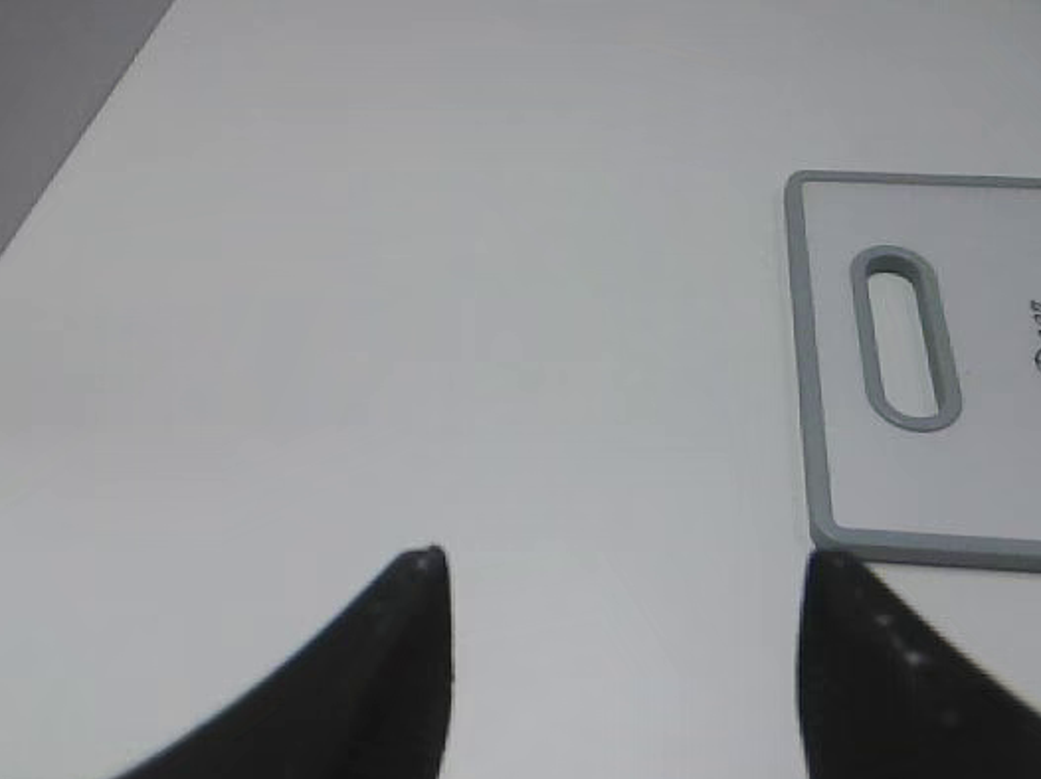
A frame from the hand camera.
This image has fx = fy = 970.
the handle real width (centimetres)	4.0
the handle depth (from camera) (centimetres)	47.5
